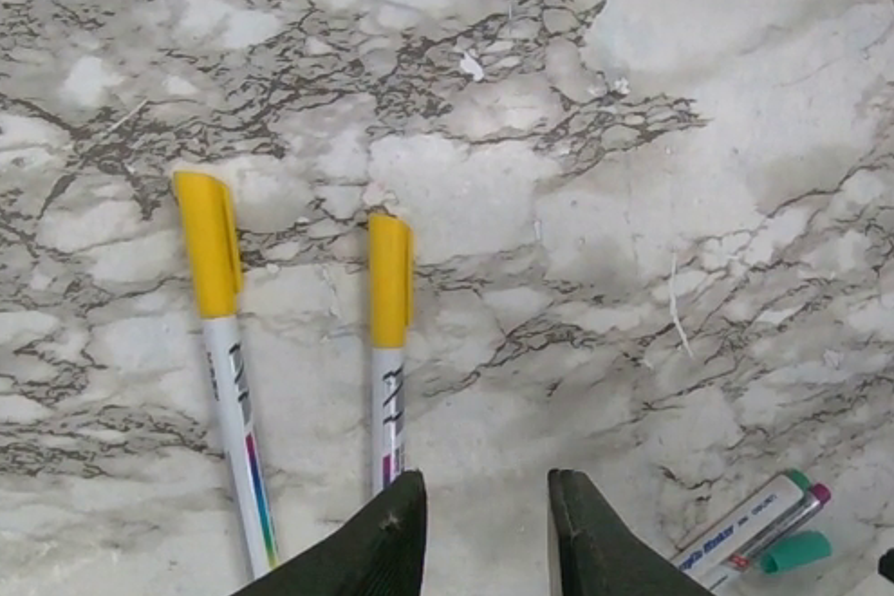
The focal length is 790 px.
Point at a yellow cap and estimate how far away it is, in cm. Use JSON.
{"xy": [201, 194], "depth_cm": 22.1}
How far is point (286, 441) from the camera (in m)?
0.254
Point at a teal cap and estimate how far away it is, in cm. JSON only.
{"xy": [802, 546], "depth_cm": 33.8}
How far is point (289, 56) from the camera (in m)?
0.233
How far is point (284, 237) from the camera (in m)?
0.242
